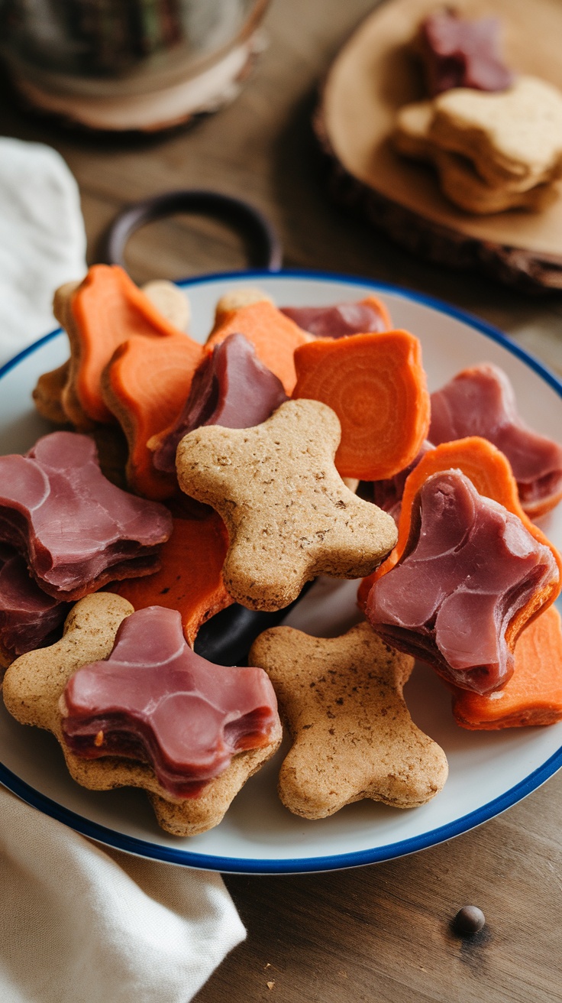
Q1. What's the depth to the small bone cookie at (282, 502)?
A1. 35.4 cm from the camera.

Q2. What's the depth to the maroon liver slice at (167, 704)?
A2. 33.5 cm from the camera.

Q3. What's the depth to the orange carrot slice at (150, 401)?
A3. 39.6 cm from the camera.

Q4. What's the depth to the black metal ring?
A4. 56.3 cm from the camera.

